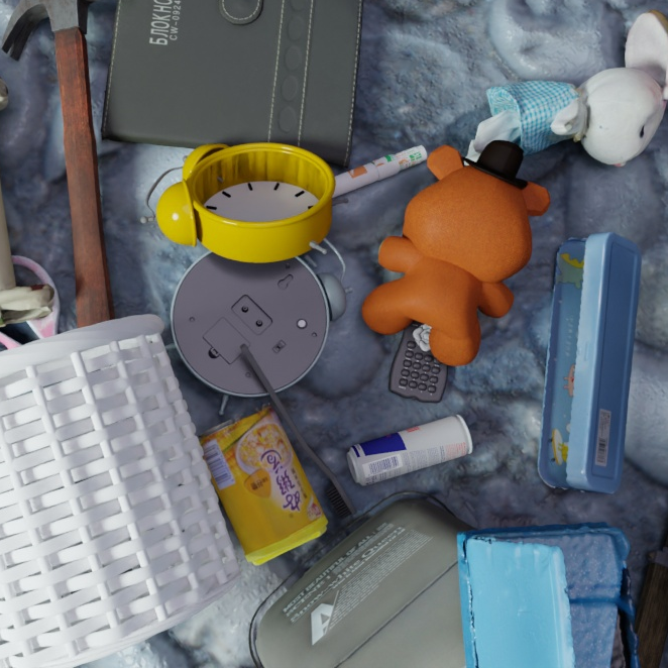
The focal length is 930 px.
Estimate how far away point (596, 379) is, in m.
0.721
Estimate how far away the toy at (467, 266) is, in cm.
71.8
